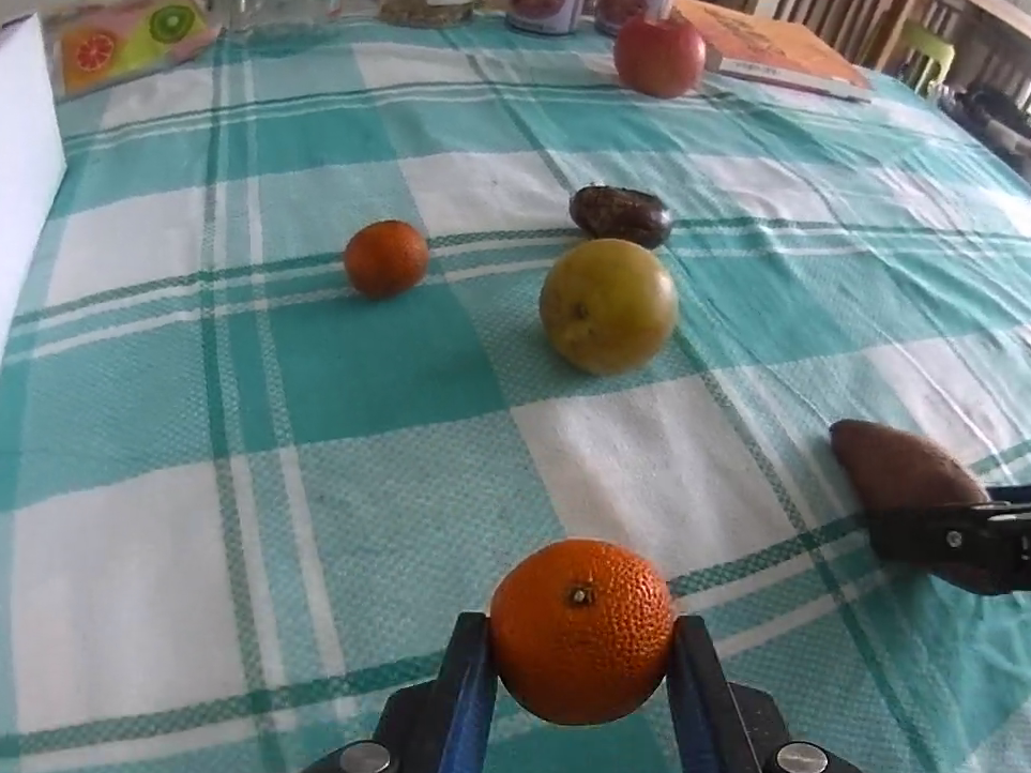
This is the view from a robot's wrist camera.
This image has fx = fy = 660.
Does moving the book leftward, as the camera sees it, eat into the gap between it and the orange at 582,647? yes
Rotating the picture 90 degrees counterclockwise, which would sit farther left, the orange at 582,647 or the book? the book
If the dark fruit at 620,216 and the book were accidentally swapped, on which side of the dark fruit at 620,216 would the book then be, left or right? left
